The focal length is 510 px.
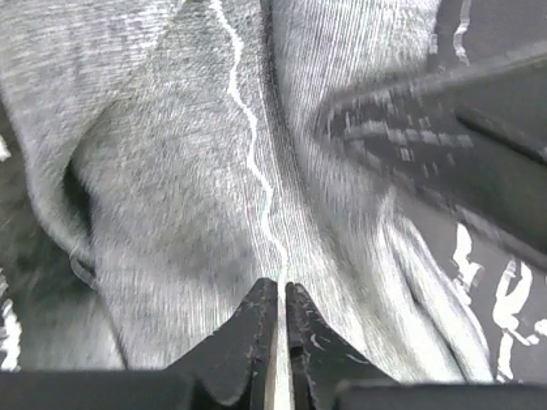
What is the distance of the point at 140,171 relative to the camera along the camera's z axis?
155 mm

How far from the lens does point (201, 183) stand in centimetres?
15.9

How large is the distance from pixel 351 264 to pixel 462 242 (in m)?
0.084

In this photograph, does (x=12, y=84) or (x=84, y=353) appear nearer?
(x=12, y=84)

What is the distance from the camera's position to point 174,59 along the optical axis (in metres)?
0.154

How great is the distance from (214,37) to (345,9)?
0.040 m

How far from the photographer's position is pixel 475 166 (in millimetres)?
124

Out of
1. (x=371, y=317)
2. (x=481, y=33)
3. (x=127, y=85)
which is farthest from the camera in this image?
(x=481, y=33)

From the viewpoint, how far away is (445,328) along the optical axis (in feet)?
0.557

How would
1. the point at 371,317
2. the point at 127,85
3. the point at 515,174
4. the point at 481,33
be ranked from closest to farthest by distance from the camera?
the point at 515,174 < the point at 127,85 < the point at 371,317 < the point at 481,33

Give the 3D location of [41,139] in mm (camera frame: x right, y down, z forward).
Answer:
(-63, -18, 141)

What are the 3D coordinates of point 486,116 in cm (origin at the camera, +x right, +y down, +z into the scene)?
(5.2, -2.1, 12.2)

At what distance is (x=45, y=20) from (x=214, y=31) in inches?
1.86

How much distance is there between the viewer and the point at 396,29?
0.138 meters

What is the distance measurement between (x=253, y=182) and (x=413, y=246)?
5.5 centimetres

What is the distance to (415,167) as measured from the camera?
130 millimetres

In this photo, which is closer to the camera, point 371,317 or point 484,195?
point 484,195

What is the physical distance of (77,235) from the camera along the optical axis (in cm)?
15.5

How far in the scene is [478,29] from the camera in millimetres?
204

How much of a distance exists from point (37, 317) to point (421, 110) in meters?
0.125

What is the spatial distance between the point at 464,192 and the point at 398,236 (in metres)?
0.039

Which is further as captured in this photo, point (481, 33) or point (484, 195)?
point (481, 33)

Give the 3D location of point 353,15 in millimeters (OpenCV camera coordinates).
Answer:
(22, -53, 143)
